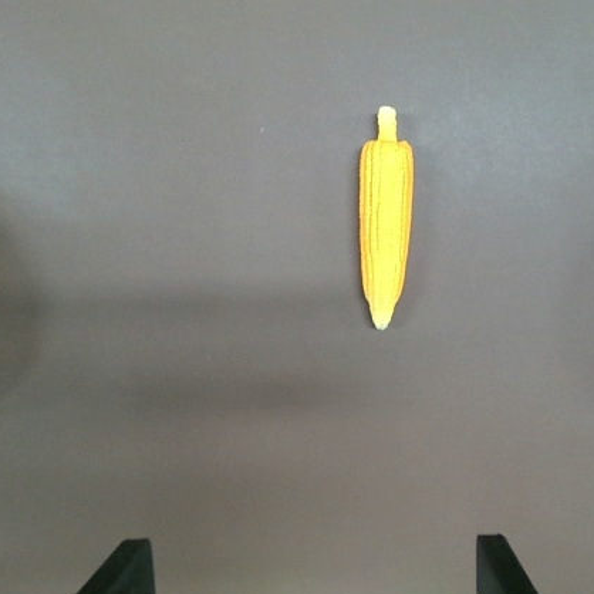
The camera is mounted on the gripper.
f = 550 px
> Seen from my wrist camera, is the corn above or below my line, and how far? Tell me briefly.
Moving 5.4 inches up aligns it.
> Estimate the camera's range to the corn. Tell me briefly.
Roughly 19.7 inches.
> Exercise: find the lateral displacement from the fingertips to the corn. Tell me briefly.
Something like 1.7 inches right.
